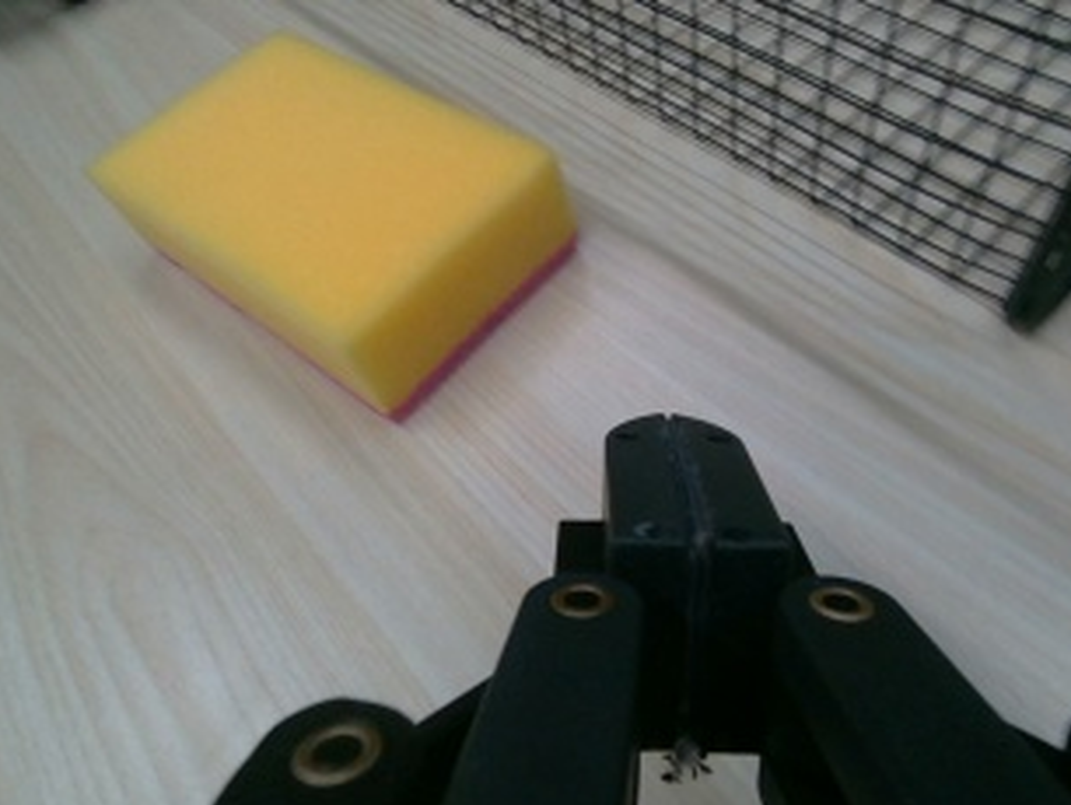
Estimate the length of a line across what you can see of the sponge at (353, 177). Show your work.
Actual size: about 7.0 cm
Opposite edges: (253, 314), (417, 92)
Apparent size = sqrt((417 - 253)^2 + (314 - 92)^2) = 276 px
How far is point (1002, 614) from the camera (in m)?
0.14
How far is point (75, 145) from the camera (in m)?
0.26
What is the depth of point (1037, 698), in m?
0.13
